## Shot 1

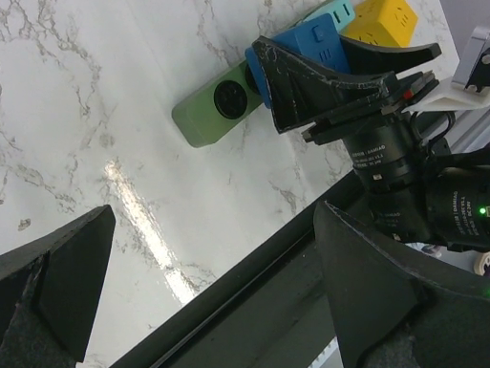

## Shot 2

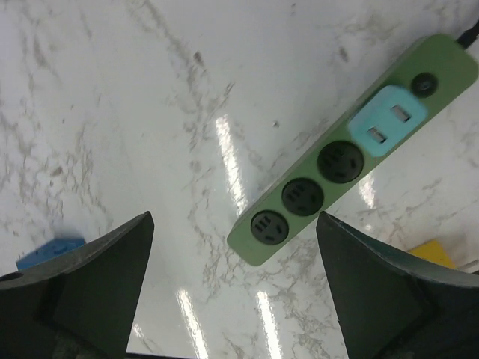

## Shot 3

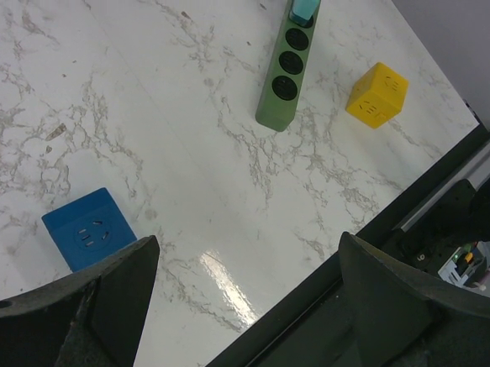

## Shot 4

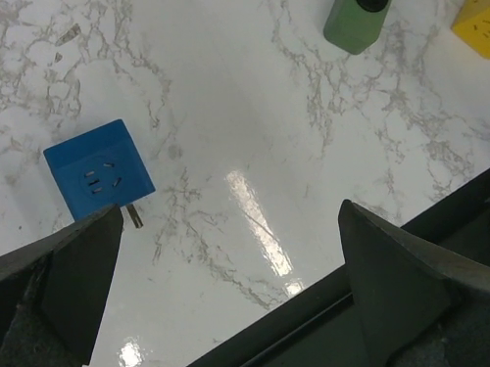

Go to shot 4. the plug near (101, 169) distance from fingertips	0.150 m
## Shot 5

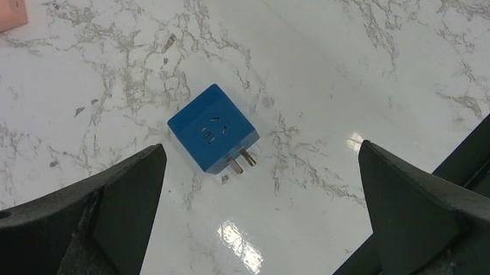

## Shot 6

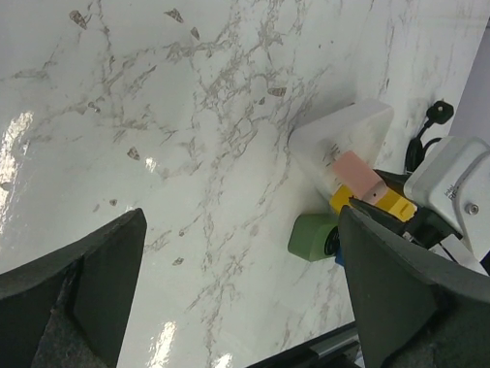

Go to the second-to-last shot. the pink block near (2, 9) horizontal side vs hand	left
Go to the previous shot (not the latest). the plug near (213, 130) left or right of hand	left
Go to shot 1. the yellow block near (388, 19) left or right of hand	right
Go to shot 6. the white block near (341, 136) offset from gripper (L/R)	0.095 m to the right
